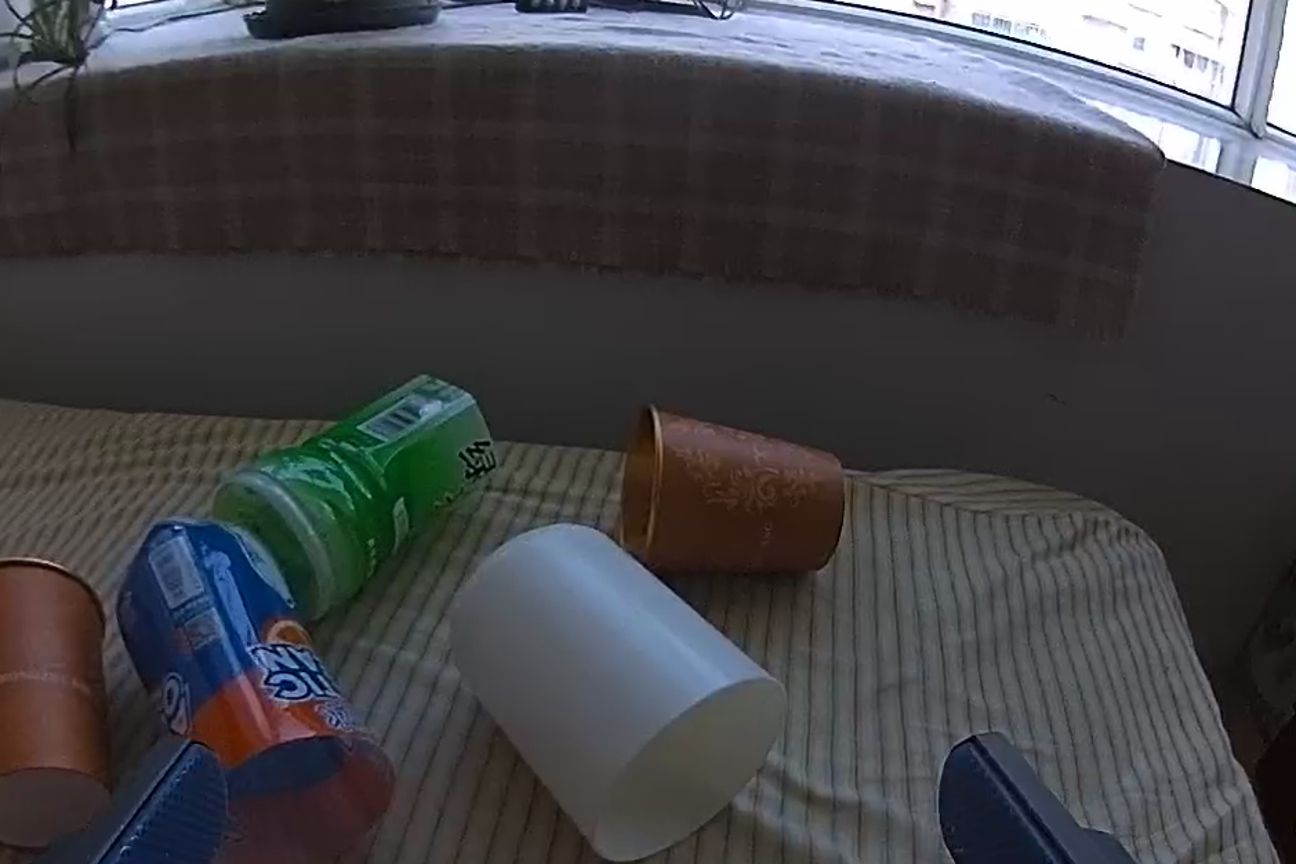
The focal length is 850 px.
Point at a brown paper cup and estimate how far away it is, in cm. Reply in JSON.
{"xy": [711, 494], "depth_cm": 32.1}
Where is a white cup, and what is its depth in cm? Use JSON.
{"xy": [627, 700], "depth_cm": 22.1}
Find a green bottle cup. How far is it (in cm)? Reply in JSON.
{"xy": [336, 501], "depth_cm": 30.5}
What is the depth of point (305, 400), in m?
0.551
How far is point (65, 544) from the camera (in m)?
0.353
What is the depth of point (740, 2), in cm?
101.2
